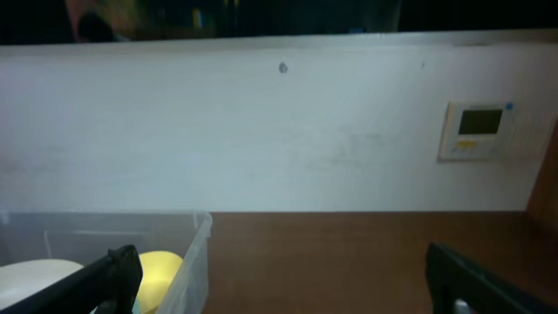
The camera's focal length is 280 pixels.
Question: How far should you strafe to line up with the yellow bowl seen at column 161, row 262? Measure in inches. A rough figure will do. Say it as you would aloud.
Answer: left seven inches

Question: in gripper-cam coordinates, is the yellow bowl seen at column 161, row 262 an up move or a down move?
Answer: down

Question: How far forward is the yellow bowl seen at column 161, row 262, measured from the fingertips along where the gripper points? Measure in inches. A rough figure will do. Say it as you would aloud.
Answer: ten inches

